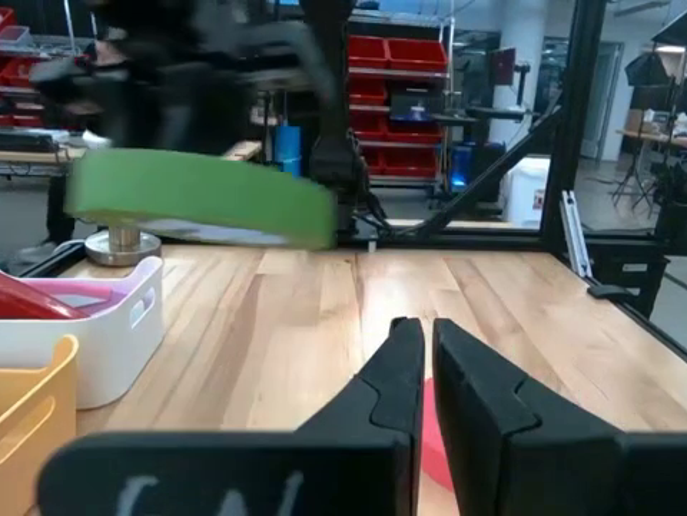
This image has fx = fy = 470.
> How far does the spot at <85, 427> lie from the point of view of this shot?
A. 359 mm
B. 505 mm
A
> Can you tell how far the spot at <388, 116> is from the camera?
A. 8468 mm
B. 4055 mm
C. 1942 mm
B
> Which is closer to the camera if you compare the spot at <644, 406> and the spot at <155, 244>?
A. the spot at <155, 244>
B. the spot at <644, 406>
B
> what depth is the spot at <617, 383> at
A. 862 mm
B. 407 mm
B
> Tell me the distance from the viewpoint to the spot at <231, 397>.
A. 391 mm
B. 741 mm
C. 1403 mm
A
